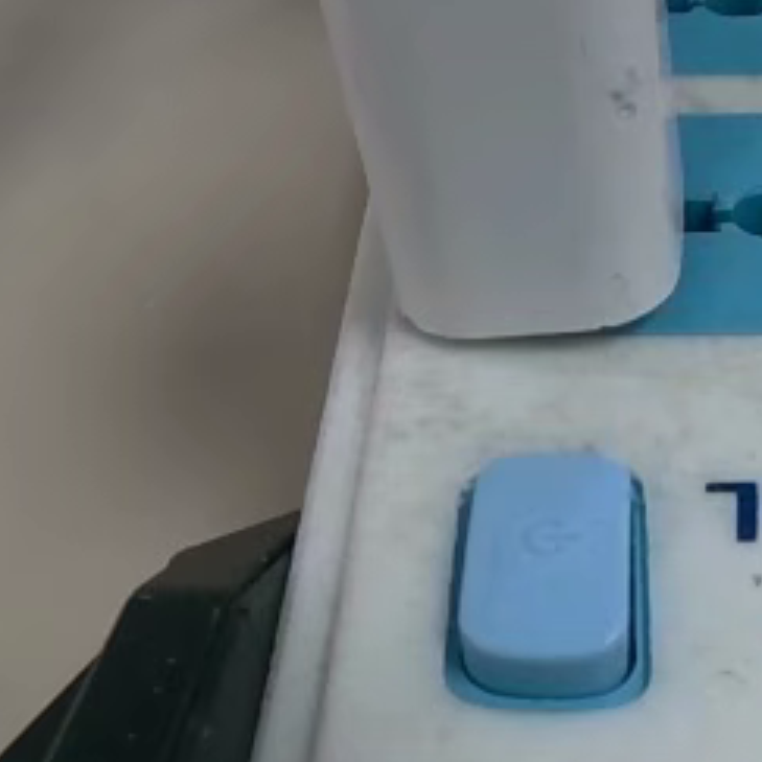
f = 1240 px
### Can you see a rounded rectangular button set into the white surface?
Yes, there is a rounded rectangular button set into the white surface.

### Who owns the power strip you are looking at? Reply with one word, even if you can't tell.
Unknown

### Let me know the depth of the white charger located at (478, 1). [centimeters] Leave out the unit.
8.0

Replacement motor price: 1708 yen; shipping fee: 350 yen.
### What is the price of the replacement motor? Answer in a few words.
1708 yen

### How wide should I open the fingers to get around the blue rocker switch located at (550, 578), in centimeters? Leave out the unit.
1.3

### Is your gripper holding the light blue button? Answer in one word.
No

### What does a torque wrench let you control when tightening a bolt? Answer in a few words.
The tightening torque applied

